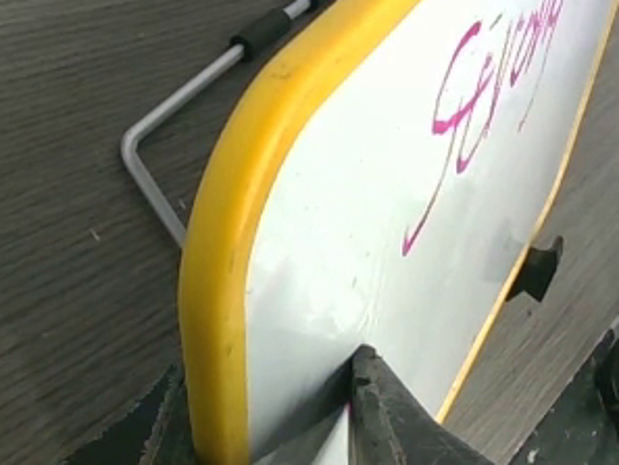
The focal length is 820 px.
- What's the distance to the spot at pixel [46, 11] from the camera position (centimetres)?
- 23.1cm
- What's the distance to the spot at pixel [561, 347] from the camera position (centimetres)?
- 44.1cm
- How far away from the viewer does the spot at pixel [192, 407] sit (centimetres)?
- 10.0cm
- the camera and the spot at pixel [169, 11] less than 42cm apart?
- Yes
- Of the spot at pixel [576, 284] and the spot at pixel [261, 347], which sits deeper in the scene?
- The spot at pixel [576, 284]
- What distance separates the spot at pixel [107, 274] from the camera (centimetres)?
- 23.0cm
